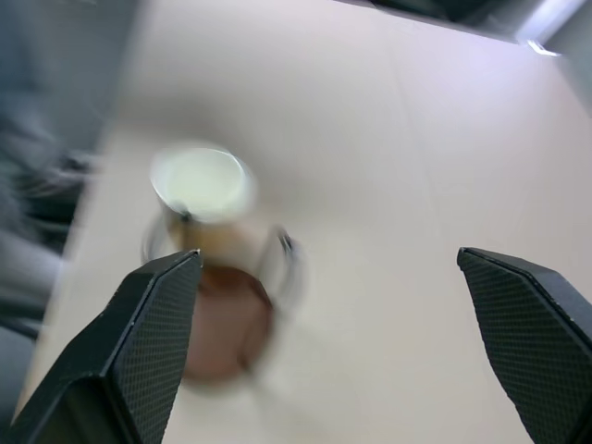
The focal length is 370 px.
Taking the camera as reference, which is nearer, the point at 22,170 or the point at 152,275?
the point at 152,275

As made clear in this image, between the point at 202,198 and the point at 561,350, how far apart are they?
0.24 m

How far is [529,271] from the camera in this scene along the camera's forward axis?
0.251ft

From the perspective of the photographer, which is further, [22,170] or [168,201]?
[22,170]

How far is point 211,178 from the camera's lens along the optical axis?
0.28 m

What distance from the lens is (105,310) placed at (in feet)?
0.22

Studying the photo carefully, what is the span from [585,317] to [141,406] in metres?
0.08

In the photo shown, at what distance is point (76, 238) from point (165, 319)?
29.5 cm

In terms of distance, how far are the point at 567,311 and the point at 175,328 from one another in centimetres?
7.7

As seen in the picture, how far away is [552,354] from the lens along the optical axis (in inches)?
2.60

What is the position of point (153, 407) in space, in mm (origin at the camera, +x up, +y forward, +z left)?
(-35, 67, 26)

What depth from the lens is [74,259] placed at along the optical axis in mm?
309

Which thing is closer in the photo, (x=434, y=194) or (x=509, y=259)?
(x=509, y=259)

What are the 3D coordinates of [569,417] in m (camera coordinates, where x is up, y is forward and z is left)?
(-0.034, 0.063, -0.049)

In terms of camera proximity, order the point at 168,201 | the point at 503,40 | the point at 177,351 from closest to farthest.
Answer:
the point at 177,351, the point at 168,201, the point at 503,40

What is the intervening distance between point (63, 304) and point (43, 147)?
31.52 inches

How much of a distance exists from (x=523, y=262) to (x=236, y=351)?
25.4 cm

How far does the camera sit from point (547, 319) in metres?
0.07

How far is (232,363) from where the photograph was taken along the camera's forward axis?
29.2 centimetres

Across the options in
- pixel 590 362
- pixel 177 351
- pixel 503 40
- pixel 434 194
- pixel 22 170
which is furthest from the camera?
pixel 22 170

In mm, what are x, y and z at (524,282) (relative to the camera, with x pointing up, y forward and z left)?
(-13, 74, -48)

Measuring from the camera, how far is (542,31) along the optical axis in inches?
39.99

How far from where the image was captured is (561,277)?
75 millimetres
